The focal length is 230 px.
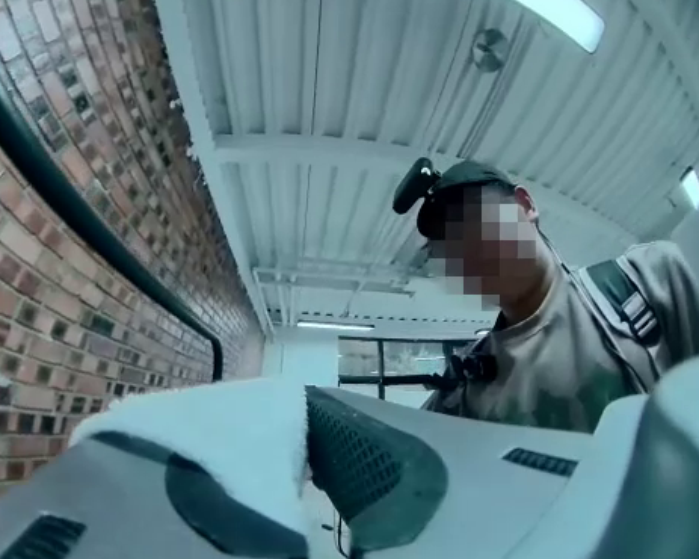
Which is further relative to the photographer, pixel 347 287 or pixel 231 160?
pixel 347 287

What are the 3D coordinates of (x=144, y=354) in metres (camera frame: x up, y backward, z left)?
(-0.295, -0.615, 0.753)

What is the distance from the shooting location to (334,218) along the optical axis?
6.840 feet

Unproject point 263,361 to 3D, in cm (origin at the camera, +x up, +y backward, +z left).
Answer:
(-149.9, -374.3, 149.2)

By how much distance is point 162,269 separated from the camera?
2.386 feet

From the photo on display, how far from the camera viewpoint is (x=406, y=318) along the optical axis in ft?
15.42

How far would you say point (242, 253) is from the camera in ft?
6.48

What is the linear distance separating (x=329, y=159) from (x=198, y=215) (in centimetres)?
86.0

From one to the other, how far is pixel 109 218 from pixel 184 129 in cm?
61.3

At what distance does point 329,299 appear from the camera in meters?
3.70

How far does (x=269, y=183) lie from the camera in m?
1.66

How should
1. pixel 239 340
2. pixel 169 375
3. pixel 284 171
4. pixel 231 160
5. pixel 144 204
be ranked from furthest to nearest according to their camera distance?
pixel 239 340 → pixel 284 171 → pixel 231 160 → pixel 169 375 → pixel 144 204

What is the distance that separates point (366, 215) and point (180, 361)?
1.83 m

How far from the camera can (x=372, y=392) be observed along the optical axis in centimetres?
420.5

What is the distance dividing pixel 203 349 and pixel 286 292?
179.4 cm

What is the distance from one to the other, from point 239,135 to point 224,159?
209mm

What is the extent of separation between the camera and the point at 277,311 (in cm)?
393.2

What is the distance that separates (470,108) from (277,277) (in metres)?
2.27

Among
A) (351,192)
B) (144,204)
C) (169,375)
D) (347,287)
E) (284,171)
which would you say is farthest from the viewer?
(347,287)

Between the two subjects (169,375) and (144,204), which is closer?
(144,204)

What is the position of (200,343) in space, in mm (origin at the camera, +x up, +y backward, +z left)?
(-400, -1151, 881)

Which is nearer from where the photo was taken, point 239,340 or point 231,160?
point 231,160

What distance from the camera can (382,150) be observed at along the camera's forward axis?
1404mm
